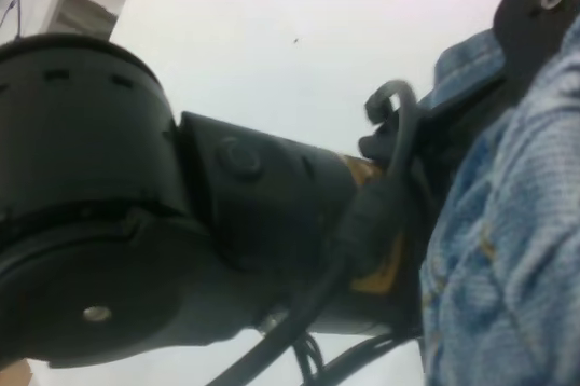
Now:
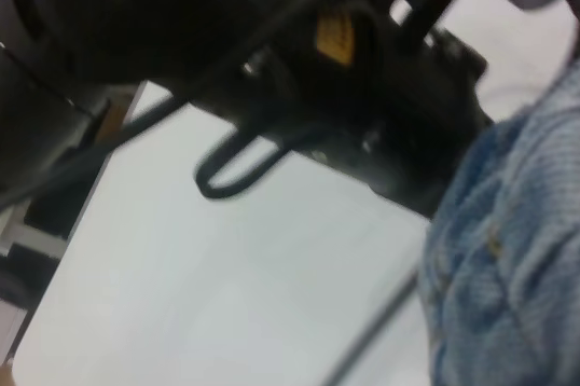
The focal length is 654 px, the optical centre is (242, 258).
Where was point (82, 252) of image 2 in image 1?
hidden
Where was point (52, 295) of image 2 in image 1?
hidden
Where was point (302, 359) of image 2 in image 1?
hidden
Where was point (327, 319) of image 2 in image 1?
hidden
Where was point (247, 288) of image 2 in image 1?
hidden
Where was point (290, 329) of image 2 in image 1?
hidden
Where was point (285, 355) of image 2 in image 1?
hidden
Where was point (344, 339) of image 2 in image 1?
hidden
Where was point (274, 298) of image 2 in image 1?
hidden
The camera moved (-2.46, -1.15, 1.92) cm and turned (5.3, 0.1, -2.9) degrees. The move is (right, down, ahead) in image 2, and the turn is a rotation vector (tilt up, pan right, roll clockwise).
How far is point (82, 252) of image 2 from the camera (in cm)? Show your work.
Match in image 1: hidden, so can't triangulate
Estimated depth ~ 86.7 cm
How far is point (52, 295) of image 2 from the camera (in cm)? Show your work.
Match in image 1: hidden, so can't triangulate
Estimated depth ~ 90.4 cm
